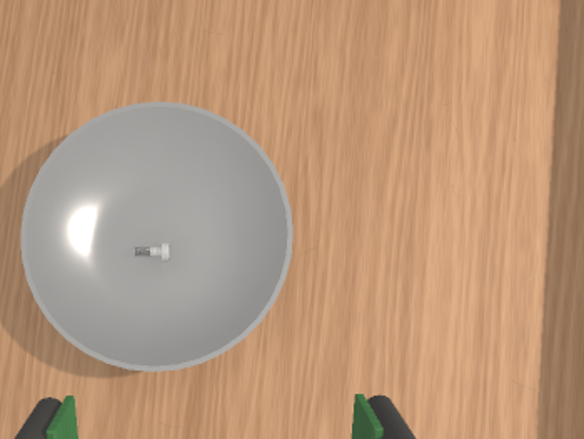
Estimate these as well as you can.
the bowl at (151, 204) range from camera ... 341 mm
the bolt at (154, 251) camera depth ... 325 mm
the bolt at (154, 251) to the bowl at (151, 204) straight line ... 33 mm
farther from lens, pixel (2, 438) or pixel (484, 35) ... Pixel (484, 35)
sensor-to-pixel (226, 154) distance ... 334 mm
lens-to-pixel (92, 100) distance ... 359 mm
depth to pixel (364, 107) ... 372 mm
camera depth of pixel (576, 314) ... 350 mm
